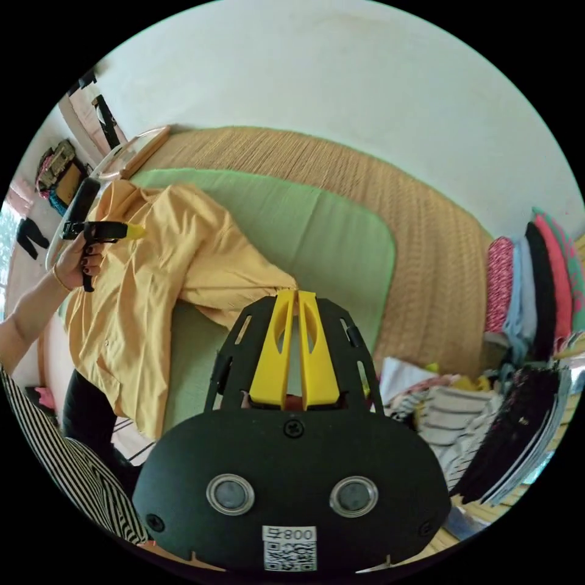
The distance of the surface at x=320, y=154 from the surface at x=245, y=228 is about 45.7 cm.
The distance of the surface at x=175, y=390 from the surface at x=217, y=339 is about 19.6 cm.
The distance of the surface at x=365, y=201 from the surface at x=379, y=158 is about 33.7 cm.
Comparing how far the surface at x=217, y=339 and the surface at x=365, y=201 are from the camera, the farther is the surface at x=365, y=201.
